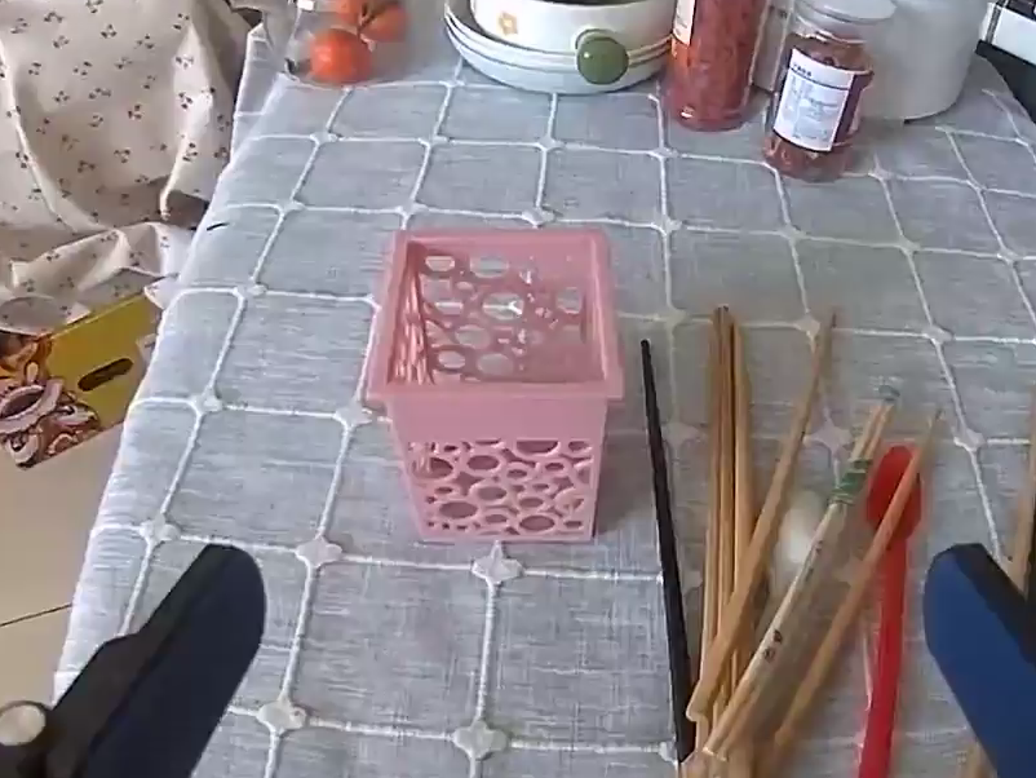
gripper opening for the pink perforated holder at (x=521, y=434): 77 millimeters.
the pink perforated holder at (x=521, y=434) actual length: 115 millimeters.
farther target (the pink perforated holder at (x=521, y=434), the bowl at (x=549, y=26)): The bowl.
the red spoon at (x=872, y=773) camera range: 236 millimeters.
